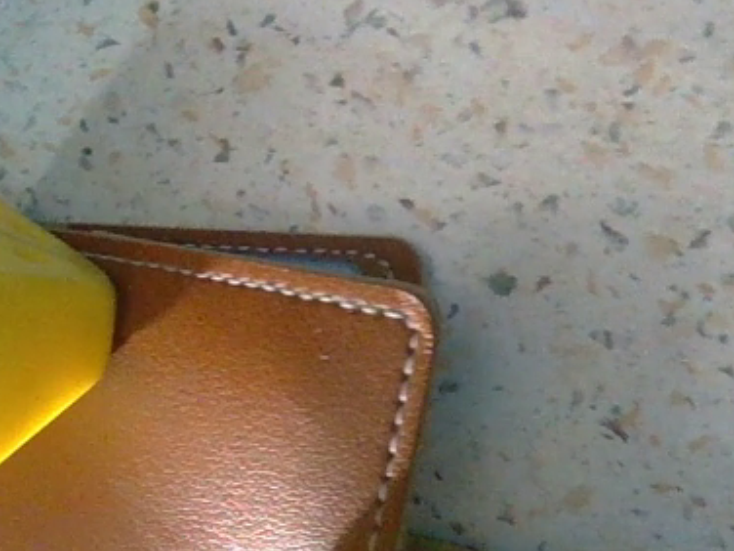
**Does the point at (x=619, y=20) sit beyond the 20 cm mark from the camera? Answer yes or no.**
No.

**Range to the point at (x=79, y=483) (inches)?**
~4.4 in.

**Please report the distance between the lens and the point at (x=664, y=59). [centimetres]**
~10.1 cm.

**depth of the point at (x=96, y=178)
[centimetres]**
~12.2 cm.

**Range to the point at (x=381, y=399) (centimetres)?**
~9.4 cm.

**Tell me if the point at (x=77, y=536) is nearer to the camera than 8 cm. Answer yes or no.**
No.

